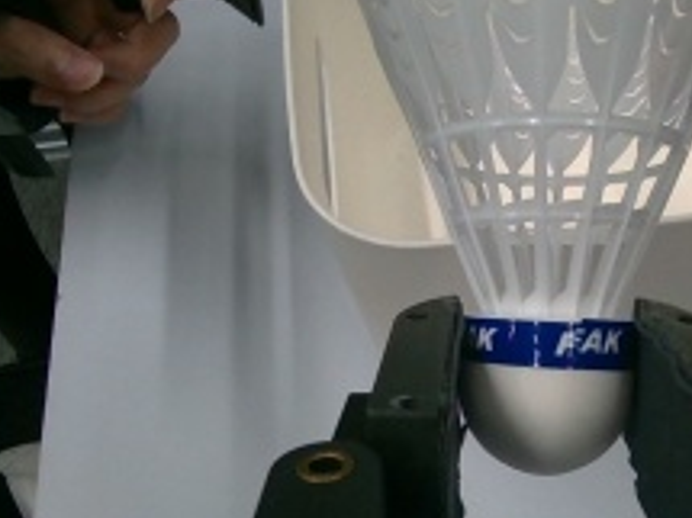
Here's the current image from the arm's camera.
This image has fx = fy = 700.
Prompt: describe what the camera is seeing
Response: A dark gripper holds a white plastic shuttlecock by its blue-banded base in front of an off-white bin on a pale surface, with a person's hand at the top left.

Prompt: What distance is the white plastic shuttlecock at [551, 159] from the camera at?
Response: 8.0 cm

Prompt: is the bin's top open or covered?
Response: open

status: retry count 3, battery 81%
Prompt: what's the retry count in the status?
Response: 3

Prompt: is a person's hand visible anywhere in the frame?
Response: Yes, part of a hand shows at the top left.

